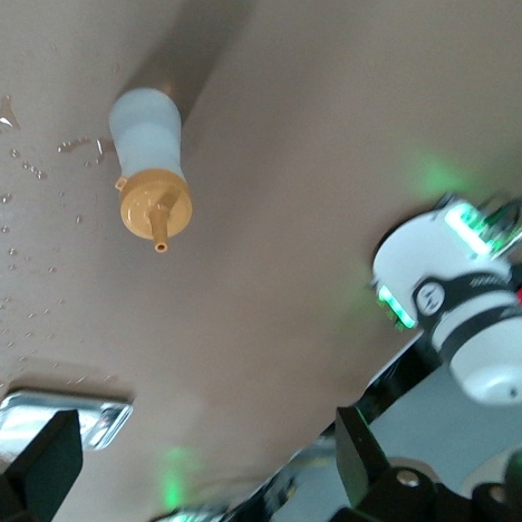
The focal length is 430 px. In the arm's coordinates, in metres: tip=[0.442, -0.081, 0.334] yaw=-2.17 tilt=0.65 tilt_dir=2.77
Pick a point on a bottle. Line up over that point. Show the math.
Bottle: at (151, 165)
Where the gripper would land: (158, 79)
Gap right in the image ≈ -0.015 m
Gap up in the image ≈ -0.012 m
Image right, in the arm's axes = (cos(yaw), sin(yaw)) = (cos(-2.17), sin(-2.17)) = (-0.564, -0.826)
Image up, in the arm's axes = (-sin(yaw), cos(yaw)) = (0.826, -0.564)
Move = gap right · image right + gap up · image up = -0.015 · (-0.564, -0.826) + (-0.012) · (0.826, -0.564) = (-0.001, 0.019) m
New position = tip + move = (0.442, -0.081) + (-0.001, 0.019) = (0.441, -0.062) m
Length of the move = √((-0.001)² + 0.019²) = 0.019 m
Already lined up (within 0.02 m)? 0.019 < 0.02, so yes
